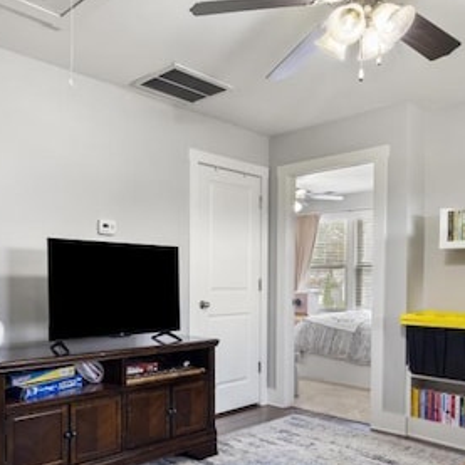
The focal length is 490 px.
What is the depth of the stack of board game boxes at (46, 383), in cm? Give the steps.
Edges: (7, 391), (83, 378)
True size ≈ 40.0 cm
Apparent size = √((83 - 7)² + (391 - 378)²) = 77 px
Distance = focal length × true size / apparent size = 490 × 40.0 / 77 = 254.5 cm
